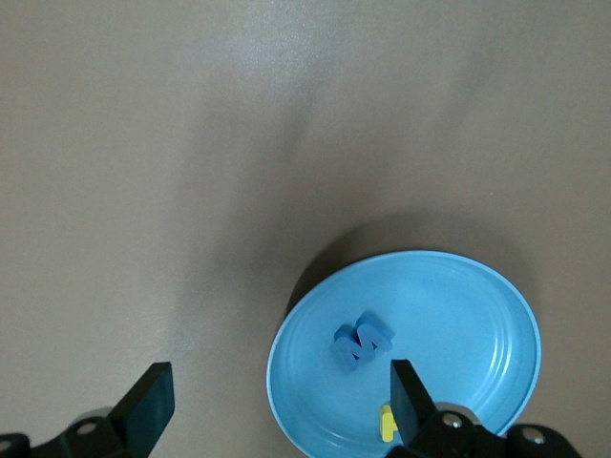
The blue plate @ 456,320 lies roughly 0.165 meters from the fingertips.
